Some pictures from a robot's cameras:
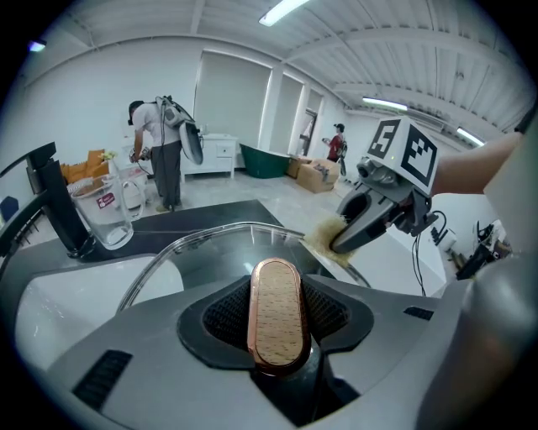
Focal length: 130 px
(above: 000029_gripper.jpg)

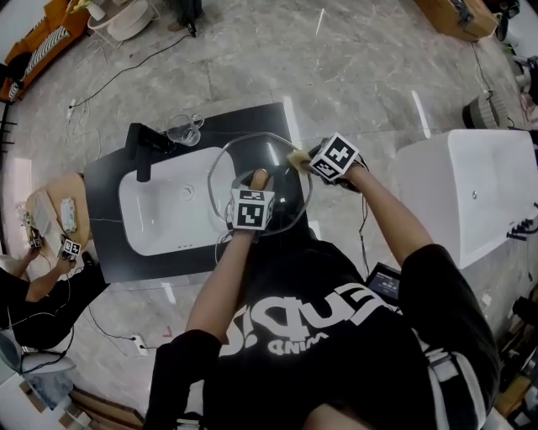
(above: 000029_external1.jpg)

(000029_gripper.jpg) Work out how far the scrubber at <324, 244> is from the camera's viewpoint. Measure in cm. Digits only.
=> 17
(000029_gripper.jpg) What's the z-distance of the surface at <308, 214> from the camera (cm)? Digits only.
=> 180
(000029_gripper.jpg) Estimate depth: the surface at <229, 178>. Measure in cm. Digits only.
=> 239
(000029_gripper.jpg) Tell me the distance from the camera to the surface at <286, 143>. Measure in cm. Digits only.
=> 327
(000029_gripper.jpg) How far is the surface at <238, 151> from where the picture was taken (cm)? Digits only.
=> 256
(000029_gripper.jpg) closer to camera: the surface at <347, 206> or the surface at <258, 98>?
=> surface at <347, 206>
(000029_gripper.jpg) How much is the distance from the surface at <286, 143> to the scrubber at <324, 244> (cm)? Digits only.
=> 372
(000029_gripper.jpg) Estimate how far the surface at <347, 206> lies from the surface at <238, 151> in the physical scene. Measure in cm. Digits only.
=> 288
